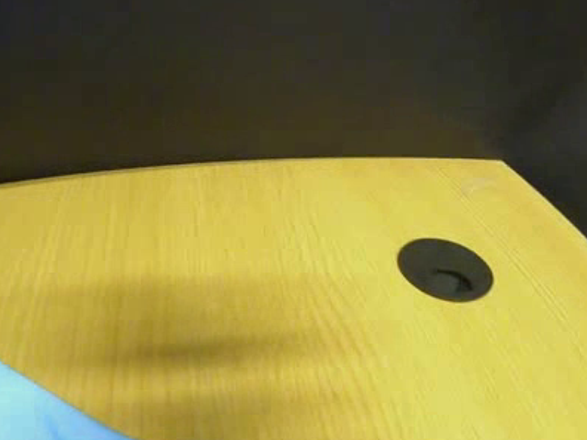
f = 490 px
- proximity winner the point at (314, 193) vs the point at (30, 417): The point at (30, 417).
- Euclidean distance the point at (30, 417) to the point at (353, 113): 27.1 centimetres.
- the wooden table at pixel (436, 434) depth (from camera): 14.6 centimetres.
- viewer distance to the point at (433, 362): 17.7 centimetres.
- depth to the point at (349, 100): 29.9 centimetres.
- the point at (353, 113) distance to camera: 30.9 centimetres.
